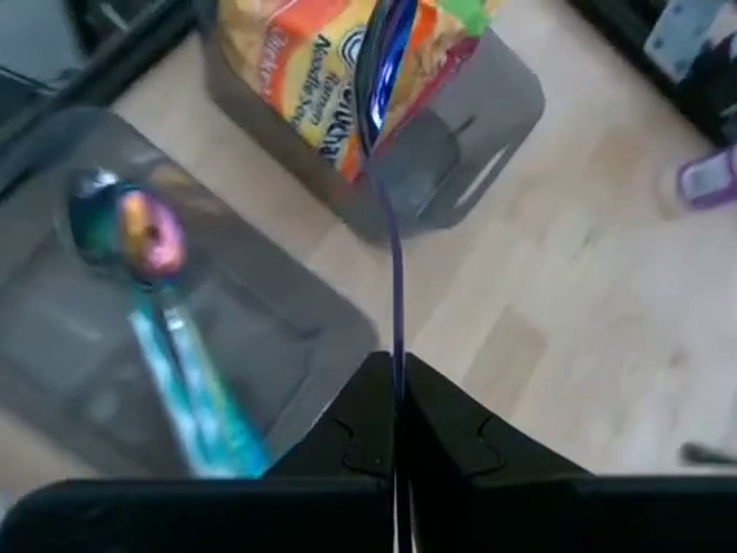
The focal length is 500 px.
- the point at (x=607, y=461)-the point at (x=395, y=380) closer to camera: The point at (x=395, y=380)
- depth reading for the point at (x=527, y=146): 42.3 cm
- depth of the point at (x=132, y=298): 27.0 cm
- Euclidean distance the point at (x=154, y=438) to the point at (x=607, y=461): 33.4 cm
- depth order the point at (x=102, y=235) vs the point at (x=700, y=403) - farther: The point at (x=700, y=403)
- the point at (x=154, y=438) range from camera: 27.8 cm
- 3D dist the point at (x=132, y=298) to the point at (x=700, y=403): 46.3 cm
